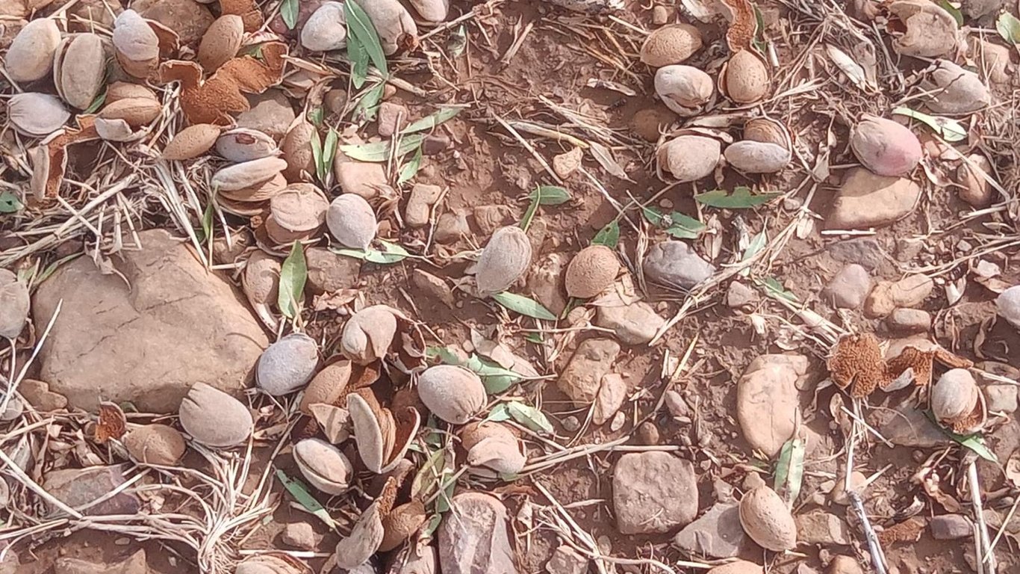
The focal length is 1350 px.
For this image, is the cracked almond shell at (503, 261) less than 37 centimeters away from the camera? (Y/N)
N
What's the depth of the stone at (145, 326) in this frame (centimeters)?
Roughly 66.0 centimeters.
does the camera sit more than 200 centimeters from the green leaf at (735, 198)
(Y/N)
N
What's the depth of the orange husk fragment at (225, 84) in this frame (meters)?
The depth is 0.675 meters.
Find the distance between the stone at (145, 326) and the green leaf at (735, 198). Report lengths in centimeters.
Straight line: 29.7 centimeters.
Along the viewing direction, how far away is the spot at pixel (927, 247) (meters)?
Its depth is about 0.677 meters.
